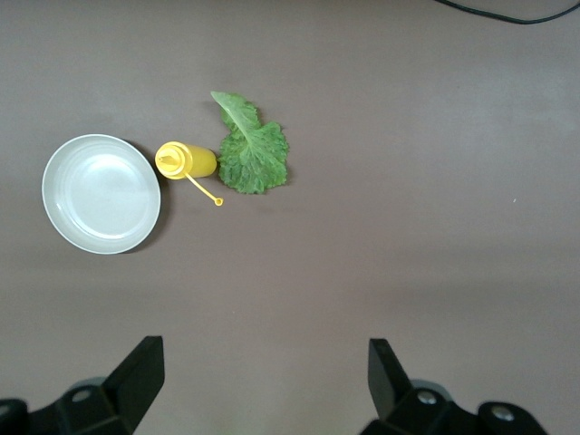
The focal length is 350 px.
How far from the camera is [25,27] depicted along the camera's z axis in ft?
1.830

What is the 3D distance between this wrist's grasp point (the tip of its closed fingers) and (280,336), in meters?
0.489

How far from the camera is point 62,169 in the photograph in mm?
578

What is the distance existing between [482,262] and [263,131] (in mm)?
428

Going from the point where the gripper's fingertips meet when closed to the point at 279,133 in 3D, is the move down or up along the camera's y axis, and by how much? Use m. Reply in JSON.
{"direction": "up", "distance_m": 0.197}

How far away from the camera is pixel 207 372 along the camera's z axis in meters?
0.645

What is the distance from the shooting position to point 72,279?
2.048ft

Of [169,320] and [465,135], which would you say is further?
[169,320]

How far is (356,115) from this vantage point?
563 mm

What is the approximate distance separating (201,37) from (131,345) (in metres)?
0.550

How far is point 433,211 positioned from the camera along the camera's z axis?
0.583 metres

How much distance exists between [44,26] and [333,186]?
1.735 feet

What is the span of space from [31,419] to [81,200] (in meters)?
0.574

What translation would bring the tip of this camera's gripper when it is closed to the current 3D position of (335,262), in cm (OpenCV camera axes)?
(8.5, 1.5, 43.9)

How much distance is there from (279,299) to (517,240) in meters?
0.416

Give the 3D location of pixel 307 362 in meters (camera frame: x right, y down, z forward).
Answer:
(0.028, 0.260, 0.634)

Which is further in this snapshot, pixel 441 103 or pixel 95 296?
pixel 95 296

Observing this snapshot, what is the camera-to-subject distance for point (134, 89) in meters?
0.568

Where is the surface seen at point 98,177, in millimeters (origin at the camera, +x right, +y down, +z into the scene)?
(-327, -70, 587)

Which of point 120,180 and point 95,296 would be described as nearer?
point 120,180

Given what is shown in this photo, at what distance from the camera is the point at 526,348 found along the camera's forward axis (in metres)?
0.615

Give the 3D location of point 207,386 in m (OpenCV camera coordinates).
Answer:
(-0.157, 0.312, 0.649)

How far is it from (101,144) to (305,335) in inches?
18.68

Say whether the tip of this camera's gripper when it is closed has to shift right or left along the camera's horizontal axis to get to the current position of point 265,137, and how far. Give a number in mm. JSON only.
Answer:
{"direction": "left", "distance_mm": 31}

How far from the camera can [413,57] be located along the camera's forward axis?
21.50 inches
